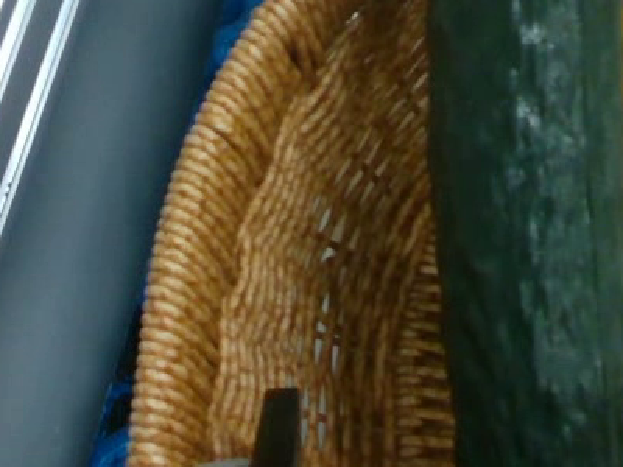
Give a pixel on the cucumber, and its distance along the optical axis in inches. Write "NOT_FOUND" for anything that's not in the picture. column 533, row 218, 6.5 in
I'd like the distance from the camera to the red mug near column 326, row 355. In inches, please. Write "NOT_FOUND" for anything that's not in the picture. NOT_FOUND
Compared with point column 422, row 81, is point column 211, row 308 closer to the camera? Yes
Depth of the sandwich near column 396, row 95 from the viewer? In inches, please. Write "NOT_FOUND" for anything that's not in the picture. NOT_FOUND
